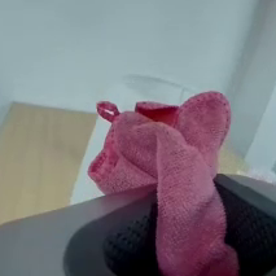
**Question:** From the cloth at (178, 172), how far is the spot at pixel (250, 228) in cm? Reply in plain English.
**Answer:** roughly 4.1 centimeters

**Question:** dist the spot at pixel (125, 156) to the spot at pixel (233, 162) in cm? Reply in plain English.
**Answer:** Around 87.6 centimeters, point to point.

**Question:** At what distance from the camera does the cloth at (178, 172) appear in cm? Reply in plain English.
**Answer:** About 9.4 centimeters.

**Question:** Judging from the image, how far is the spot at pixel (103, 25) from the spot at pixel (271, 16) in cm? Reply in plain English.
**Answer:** ~110.5 centimeters

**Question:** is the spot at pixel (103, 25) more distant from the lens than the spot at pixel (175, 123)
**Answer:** yes

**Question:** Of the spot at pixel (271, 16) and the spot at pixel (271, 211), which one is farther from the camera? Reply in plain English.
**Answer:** It's the spot at pixel (271, 16).

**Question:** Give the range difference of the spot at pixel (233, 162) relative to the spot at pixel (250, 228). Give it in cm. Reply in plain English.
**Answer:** About 78.8 centimeters further away.

